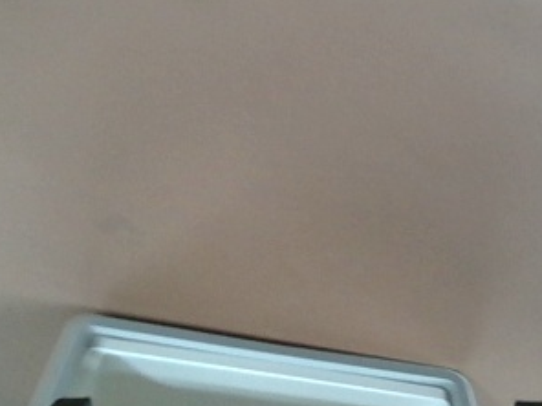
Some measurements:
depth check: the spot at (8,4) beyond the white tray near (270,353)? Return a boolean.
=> False
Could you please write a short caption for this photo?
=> The edge of a pale grey tray with rounded corners rests on a tan surface.
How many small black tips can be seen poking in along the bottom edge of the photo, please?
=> Two small black tips can be seen along the bottom edge.
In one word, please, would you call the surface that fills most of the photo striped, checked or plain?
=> Plain
